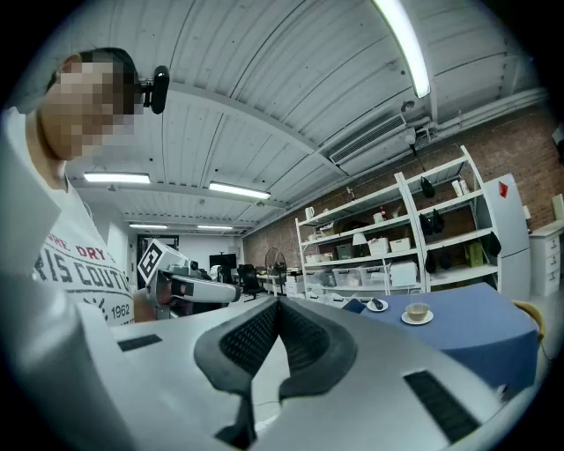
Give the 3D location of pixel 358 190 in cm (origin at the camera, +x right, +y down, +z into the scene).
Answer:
(149.1, -76.5, 232.3)

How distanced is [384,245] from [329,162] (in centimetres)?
158.2

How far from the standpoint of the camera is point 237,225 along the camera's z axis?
4.787m

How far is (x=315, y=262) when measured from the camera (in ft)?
7.718

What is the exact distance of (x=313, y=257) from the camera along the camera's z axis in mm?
2385

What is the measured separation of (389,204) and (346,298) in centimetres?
165.8

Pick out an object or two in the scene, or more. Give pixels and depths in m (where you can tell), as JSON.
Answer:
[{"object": "cup", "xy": [416, 313]}, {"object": "plate", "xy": [371, 306], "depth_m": 0.649}]

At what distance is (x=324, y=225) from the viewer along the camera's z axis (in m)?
2.758

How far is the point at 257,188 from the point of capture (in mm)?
2956

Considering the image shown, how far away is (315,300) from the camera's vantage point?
2.071 metres

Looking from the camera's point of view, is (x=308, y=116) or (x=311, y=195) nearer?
(x=308, y=116)

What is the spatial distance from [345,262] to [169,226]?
536.5 centimetres

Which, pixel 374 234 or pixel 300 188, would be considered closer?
pixel 374 234

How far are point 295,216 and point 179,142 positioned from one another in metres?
3.012

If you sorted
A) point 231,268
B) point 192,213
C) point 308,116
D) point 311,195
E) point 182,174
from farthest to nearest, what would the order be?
1. point 231,268
2. point 192,213
3. point 311,195
4. point 182,174
5. point 308,116

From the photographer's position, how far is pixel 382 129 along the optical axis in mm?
1282

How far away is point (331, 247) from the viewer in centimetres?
271.4

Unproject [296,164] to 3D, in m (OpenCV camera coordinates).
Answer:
(0.274, -1.216, 2.299)
